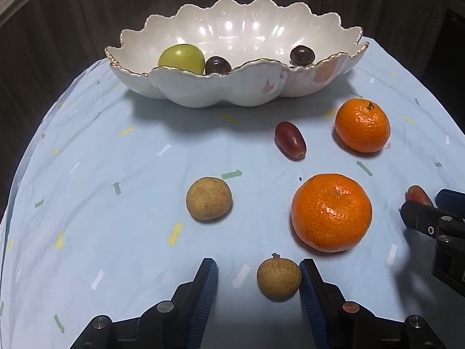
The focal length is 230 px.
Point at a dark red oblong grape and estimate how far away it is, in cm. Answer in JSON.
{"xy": [288, 137], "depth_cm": 16.2}
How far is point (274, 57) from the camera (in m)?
0.246
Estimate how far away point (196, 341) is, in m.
0.067
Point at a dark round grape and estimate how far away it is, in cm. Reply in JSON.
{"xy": [302, 56], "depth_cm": 21.9}
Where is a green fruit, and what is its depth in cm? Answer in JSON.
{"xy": [184, 56], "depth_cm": 17.3}
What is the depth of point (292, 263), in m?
0.111
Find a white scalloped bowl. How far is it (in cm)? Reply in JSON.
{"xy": [257, 36], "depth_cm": 26.9}
